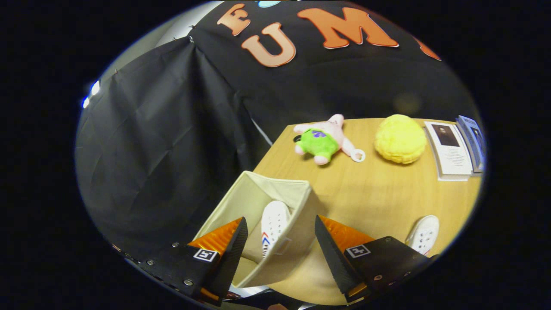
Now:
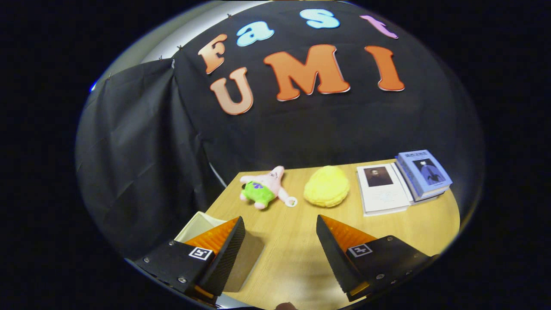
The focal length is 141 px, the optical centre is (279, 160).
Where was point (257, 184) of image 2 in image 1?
[318, 132]
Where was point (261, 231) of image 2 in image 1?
[322, 194]
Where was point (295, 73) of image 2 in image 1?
[338, 26]
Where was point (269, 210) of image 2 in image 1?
[331, 167]
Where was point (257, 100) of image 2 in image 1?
[300, 50]
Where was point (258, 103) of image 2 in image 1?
[302, 53]
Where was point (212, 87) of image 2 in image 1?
[243, 45]
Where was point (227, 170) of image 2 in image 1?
[272, 126]
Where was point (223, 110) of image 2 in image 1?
[261, 64]
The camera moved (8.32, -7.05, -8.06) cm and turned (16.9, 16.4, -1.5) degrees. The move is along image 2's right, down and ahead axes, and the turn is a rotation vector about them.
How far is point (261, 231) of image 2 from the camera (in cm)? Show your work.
Match in image 1: (322, 194)
Lens distortion: too large to triangulate
Depth ≈ 45.6 cm
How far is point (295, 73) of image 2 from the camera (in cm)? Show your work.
Match in image 1: (338, 26)
Lens distortion: too large to triangulate
Depth ≈ 55.4 cm
